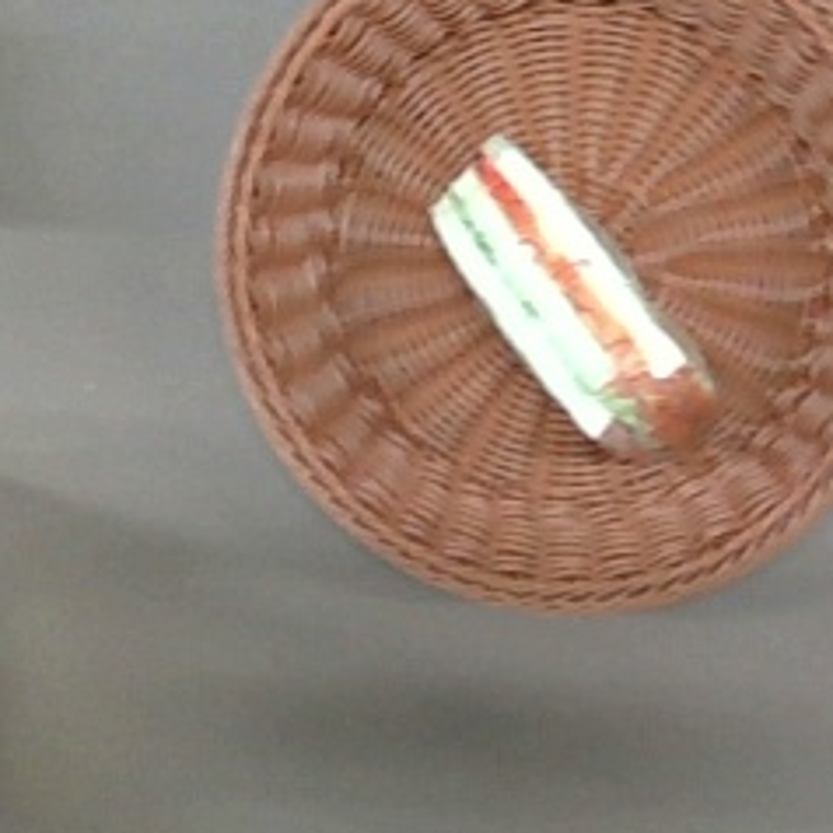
Input: To pick up the white-bread triangular sandwich at pixel [572, 292], how wide is it across? Round it. Answer in a sentence.
Output: Width-wise, the white-bread triangular sandwich at pixel [572, 292] comes in at 0.05m.
Input: Kindly provide the distance between the white-bread triangular sandwich at pixel [572, 292] and the reddish-brown woven wicker basket at pixel [323, 379]. Round it. Answer in a sentence.
Output: The Euclidean distance from the white-bread triangular sandwich at pixel [572, 292] to the reddish-brown woven wicker basket at pixel [323, 379] measures 0.14m.
Input: Give me the depth of the white-bread triangular sandwich at pixel [572, 292]. Round it. Answer in a sentence.
Output: The depth at the white-bread triangular sandwich at pixel [572, 292] is 0.52m.
